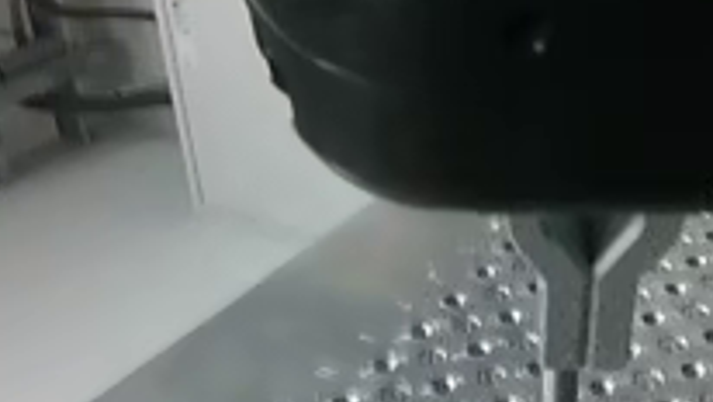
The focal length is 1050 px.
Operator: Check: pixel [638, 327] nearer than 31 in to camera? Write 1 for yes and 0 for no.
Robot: 1
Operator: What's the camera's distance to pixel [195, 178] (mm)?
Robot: 1848
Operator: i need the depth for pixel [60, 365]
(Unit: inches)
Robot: 60.4
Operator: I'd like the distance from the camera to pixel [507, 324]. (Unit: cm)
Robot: 32.1
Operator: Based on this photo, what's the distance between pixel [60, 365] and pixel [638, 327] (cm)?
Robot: 133.3
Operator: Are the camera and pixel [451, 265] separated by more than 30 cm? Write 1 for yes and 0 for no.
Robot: 1
